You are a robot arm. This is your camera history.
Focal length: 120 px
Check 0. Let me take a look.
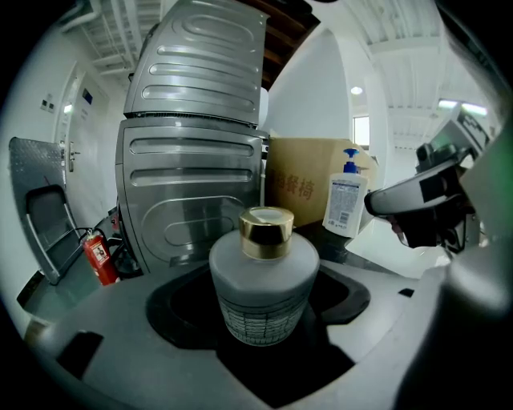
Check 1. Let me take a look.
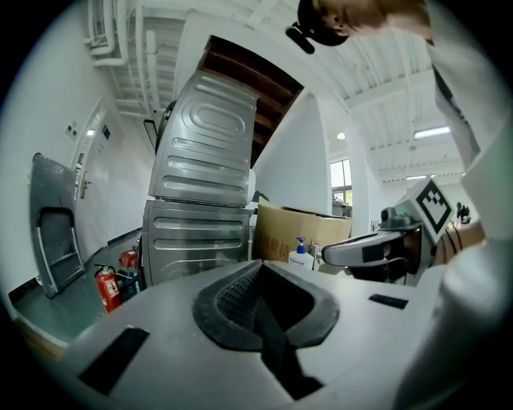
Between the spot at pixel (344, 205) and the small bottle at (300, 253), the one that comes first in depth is the small bottle at (300, 253).
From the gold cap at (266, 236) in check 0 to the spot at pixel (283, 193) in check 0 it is 58.1 cm.
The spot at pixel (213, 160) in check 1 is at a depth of 53.9 cm.
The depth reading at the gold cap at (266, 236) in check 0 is 7.4 cm.
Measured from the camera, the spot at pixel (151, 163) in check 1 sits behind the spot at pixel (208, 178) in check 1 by 235.8 cm.
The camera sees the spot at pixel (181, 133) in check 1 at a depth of 45.3 cm.
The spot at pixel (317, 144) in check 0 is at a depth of 44.5 cm.
